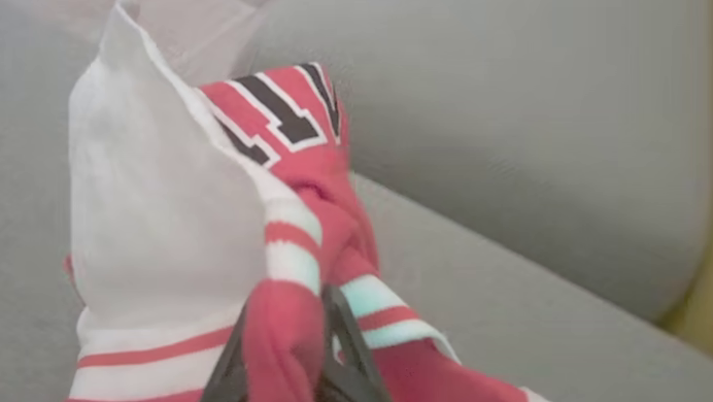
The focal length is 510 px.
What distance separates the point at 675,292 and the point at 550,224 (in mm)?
153

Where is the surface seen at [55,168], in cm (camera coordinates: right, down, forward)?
(-21.0, -2.4, 33.5)

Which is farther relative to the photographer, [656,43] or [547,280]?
[656,43]

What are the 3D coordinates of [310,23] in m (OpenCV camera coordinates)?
(-0.055, -0.204, 0.611)

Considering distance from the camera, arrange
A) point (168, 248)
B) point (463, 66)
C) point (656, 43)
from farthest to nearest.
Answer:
1. point (656, 43)
2. point (463, 66)
3. point (168, 248)

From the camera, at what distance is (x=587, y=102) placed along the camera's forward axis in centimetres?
61.9

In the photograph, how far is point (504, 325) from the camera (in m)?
0.357

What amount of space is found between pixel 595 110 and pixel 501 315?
348mm

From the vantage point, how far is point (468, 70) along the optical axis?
1.969 ft

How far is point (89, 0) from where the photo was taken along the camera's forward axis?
44.60 inches

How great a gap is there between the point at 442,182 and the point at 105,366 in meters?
0.468

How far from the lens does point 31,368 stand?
239 mm

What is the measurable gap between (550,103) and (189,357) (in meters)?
0.558

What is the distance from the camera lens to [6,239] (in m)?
0.286

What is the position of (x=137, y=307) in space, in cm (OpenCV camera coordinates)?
(-5.9, 2.9, 12.9)

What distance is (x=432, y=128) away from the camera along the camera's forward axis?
55.9 centimetres

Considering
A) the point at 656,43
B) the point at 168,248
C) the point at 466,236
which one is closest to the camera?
the point at 168,248

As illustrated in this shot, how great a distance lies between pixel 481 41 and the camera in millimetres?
637

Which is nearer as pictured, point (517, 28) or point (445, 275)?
point (445, 275)

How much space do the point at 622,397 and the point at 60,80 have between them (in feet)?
1.595

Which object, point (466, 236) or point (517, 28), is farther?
point (517, 28)

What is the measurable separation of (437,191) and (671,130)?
292 millimetres

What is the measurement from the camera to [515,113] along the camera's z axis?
0.576 meters
